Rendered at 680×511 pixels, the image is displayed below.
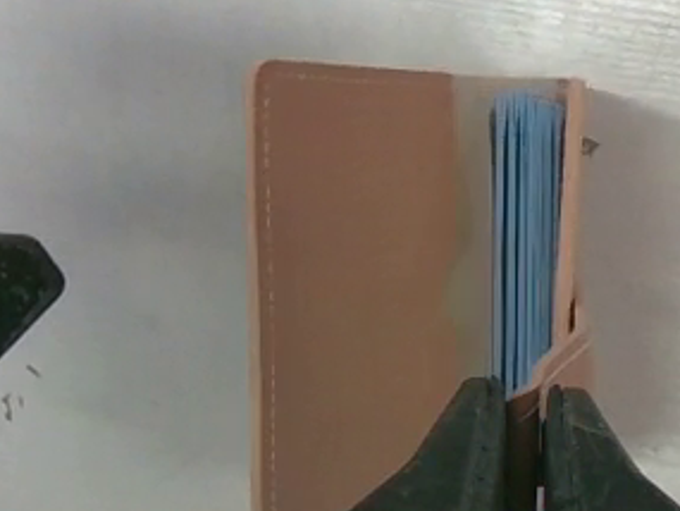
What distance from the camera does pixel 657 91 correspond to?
241mm

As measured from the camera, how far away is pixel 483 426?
0.395ft

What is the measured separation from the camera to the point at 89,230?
0.322 meters

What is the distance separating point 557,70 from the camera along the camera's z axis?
0.251 meters

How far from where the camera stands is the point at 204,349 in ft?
1.016

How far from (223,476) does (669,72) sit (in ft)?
0.565

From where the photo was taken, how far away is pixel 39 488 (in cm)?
34.5

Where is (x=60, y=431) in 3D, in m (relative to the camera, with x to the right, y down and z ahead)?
(-0.083, 0.054, 0.338)

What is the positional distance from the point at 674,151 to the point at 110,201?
16.3cm

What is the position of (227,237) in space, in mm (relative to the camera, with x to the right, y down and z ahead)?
(-30, -5, 301)

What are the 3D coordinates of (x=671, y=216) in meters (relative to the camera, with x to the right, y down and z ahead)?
(0.081, -0.010, 0.243)

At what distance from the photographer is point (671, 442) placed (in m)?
0.251

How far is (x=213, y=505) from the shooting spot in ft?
1.038

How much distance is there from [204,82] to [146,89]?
1.9 cm

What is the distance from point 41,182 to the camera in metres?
0.327
